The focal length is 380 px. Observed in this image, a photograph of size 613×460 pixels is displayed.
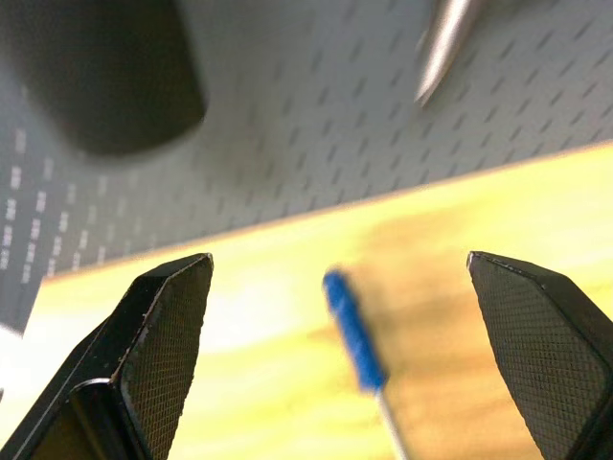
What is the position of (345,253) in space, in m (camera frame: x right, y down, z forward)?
(0.030, 0.017, 0.293)

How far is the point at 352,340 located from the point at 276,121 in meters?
0.153

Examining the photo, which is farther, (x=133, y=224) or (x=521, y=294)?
(x=133, y=224)

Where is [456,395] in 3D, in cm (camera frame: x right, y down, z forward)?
(8.9, 9.7, 22.2)

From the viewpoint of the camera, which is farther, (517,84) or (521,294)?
(517,84)

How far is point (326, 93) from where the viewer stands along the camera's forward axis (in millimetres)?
238

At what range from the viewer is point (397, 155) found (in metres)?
0.296

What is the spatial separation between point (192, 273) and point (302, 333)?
0.608 feet

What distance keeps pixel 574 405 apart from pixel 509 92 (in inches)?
9.99

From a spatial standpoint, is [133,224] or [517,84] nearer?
[517,84]

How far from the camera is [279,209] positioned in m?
0.323

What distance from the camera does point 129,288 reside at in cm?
7.5

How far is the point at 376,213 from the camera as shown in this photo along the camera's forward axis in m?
0.308

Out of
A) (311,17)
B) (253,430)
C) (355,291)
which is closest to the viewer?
(311,17)

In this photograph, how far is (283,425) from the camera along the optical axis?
231 millimetres

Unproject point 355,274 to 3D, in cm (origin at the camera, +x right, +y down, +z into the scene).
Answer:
(3.7, 3.2, 28.1)

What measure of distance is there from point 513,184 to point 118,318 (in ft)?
1.018

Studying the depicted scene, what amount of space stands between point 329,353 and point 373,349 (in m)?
0.029

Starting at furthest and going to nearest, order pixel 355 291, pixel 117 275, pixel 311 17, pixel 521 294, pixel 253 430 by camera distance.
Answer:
pixel 117 275, pixel 355 291, pixel 253 430, pixel 311 17, pixel 521 294

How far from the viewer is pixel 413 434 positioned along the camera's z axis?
0.215 metres

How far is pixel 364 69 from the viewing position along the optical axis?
0.739ft

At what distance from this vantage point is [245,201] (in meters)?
0.313

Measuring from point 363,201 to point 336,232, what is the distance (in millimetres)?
38
